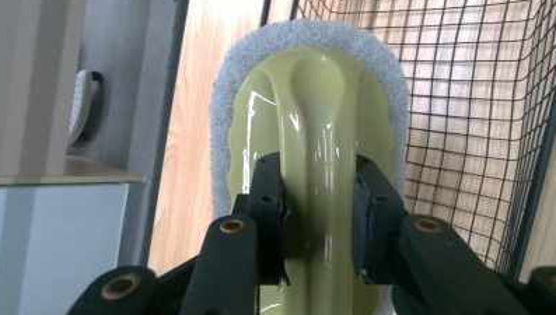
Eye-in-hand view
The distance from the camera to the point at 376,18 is 0.251 meters.
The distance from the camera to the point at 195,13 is 0.373 meters.
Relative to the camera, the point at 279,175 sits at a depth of 0.087 meters.
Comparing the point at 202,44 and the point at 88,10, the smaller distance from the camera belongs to the point at 202,44.
